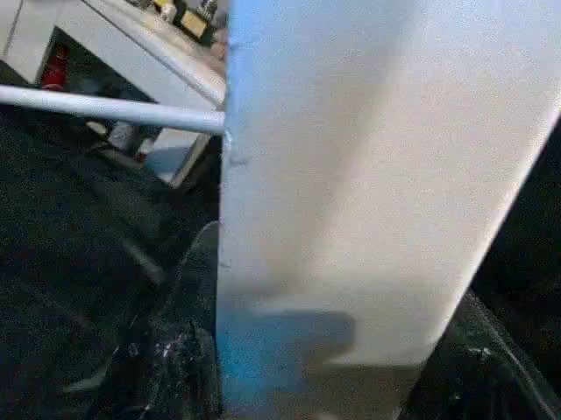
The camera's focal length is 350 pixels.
The table near (x=368, y=174): less than 4.2 cm from camera? -> No.
Tell me whether point (x=515, y=138) is closer to the camera than point (x=340, y=406). -> Yes.
Estimate, in the real 3D scene, the distance from point (x=292, y=406) to the table near (x=368, y=174). -> 5.6 cm.
Can you tell how far point (x=292, y=406) is from the camera? -> 7.7 cm.
Camera-to-point (x=475, y=316) range? -> 6.7 cm.
Based on this photo, what's the distance between point (x=515, y=138) and point (x=422, y=360)? -> 4.6 cm.
How far does the camera sit from point (x=437, y=308)? -> 6.4 cm.
Estimate how far from the lens point (x=422, y=360) is. -> 7.0 cm.
